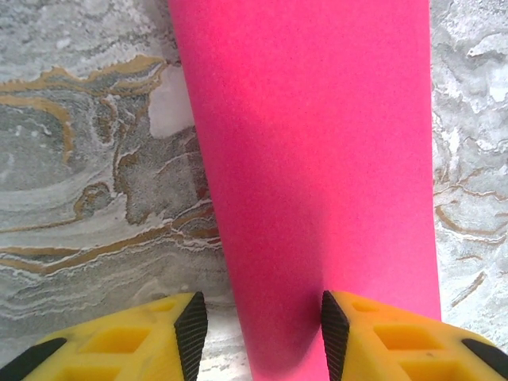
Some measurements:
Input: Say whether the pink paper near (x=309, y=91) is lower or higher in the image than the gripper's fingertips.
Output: higher
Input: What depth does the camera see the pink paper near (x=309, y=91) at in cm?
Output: 8.7
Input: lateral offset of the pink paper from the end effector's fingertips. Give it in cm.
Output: 1.3 to the right
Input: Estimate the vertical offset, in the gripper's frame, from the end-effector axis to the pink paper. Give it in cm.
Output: 5.9 up
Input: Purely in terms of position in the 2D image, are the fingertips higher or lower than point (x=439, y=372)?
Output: higher
